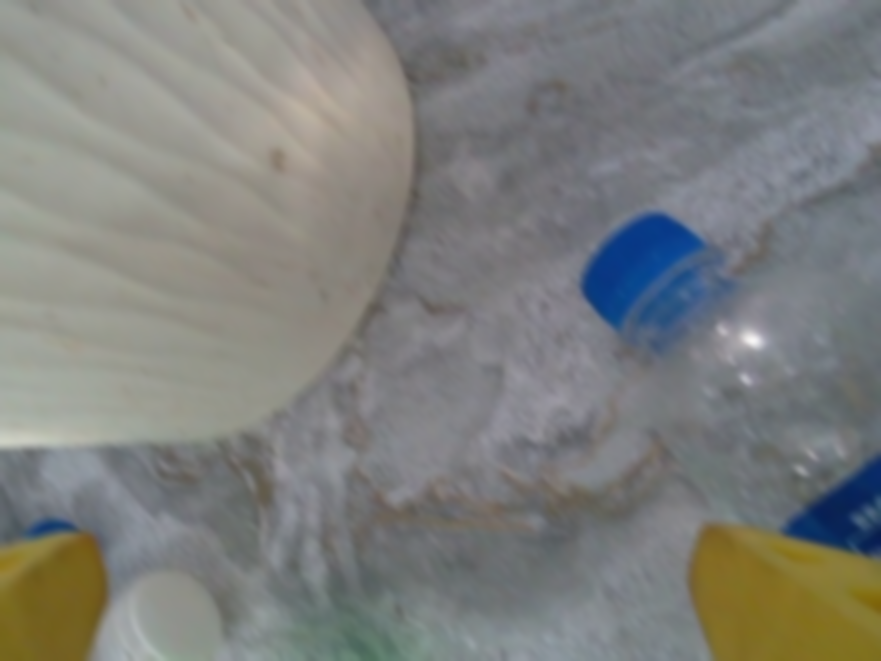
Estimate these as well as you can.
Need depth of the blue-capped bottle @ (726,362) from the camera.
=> Its depth is about 0.157 m.
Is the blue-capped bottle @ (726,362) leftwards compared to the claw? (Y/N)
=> N
